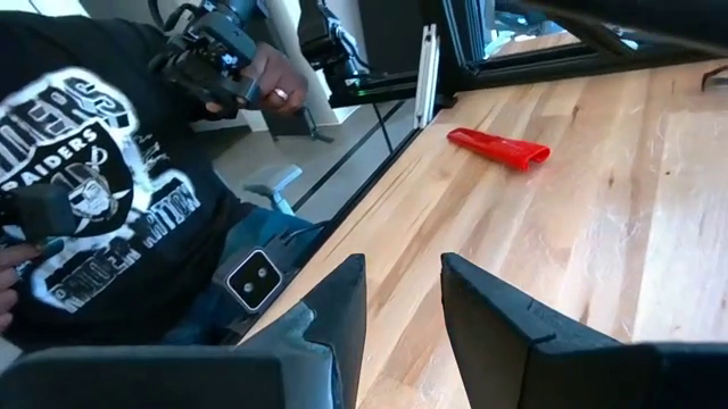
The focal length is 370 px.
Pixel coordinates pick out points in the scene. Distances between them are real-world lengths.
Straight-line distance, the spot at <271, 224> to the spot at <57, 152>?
32.7 cm

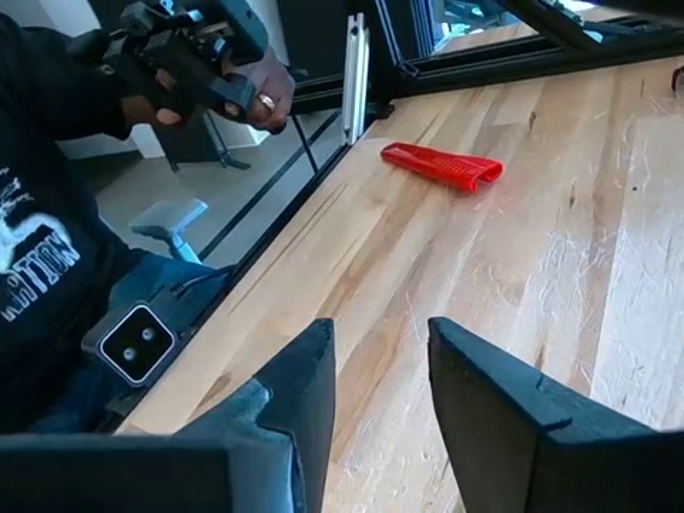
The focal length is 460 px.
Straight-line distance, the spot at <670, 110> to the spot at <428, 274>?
23.9 cm

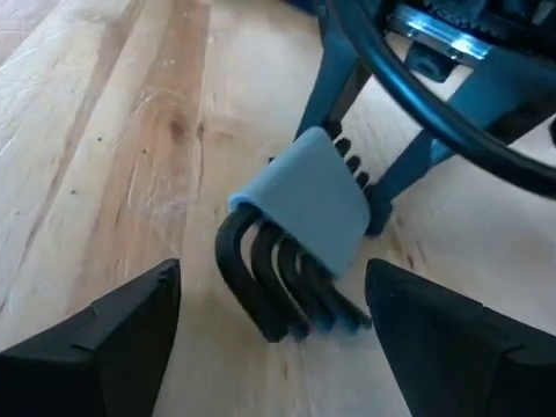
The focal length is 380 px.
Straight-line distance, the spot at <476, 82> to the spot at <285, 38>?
16.8 cm

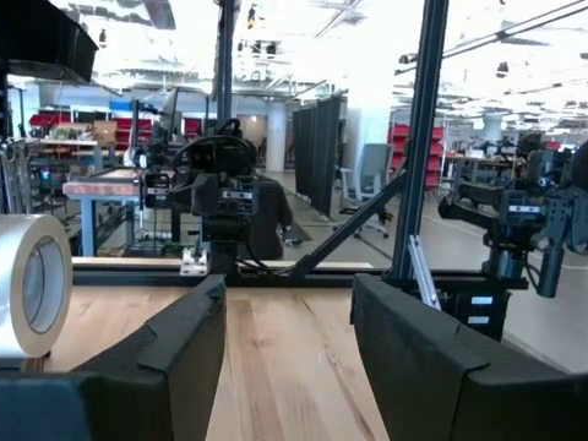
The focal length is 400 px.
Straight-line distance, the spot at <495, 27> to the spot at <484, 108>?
92.5 cm

